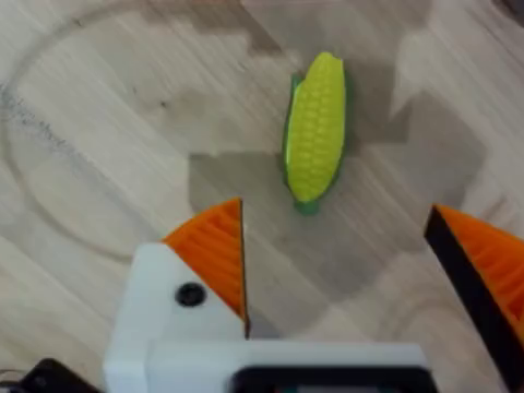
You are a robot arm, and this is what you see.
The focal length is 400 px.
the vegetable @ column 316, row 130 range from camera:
231 millimeters
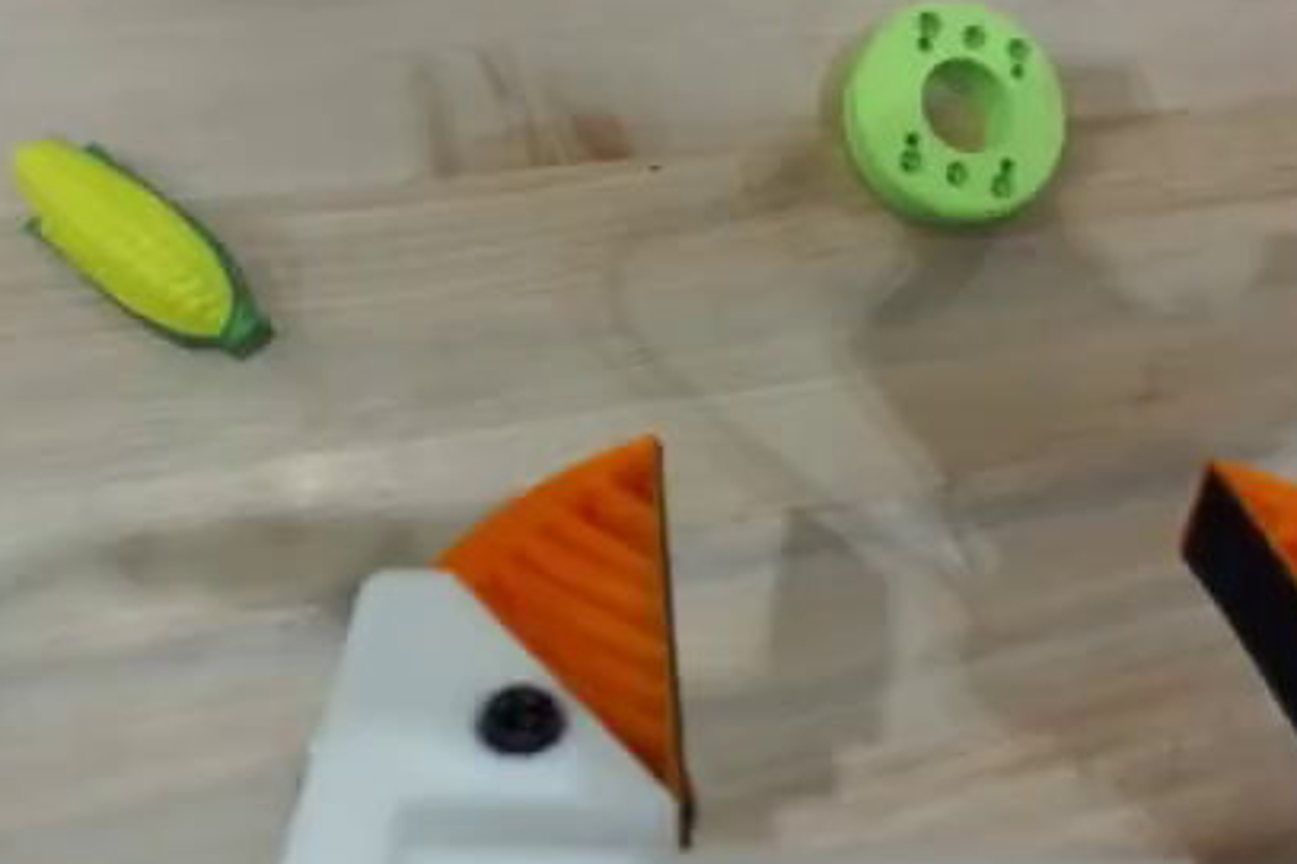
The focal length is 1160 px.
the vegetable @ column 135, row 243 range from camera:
362 millimeters
